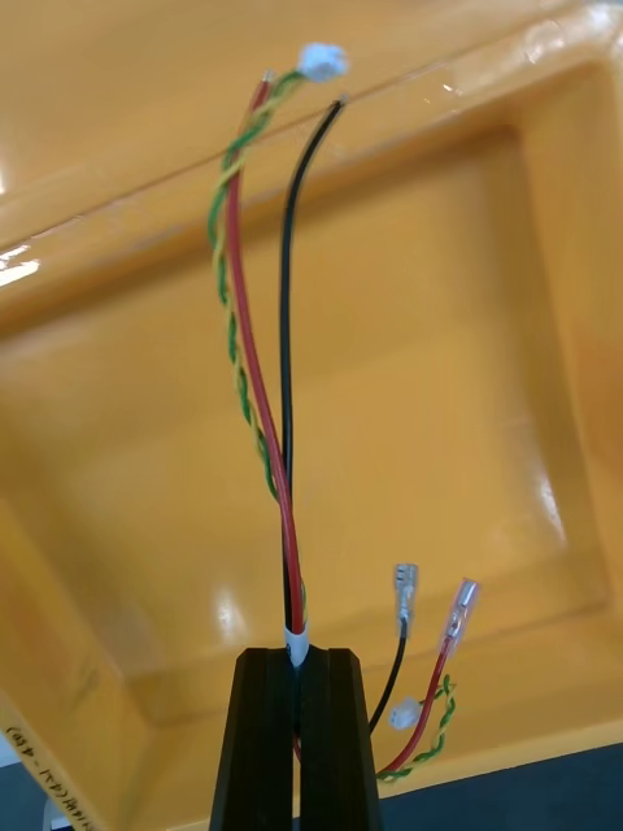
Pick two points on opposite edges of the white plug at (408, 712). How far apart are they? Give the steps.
Physical size ≈ 2.0 cm
Edges: (392, 726), (419, 704)
Size in pixels = √((419 - 392)² + (726 - 704)²) = 35 px
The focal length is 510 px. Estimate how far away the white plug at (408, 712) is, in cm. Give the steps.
Distance = focal length · physical size / size in pixels = 510 · 2.0 / 35 = 29.1 cm
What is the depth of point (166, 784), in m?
0.297
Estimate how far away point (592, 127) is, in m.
0.179
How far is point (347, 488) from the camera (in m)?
0.275
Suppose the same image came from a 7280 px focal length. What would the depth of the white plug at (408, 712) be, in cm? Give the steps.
Distance = focal length · physical size / size in pixels = 7280 · 2.0 / 35 = 416.0 cm
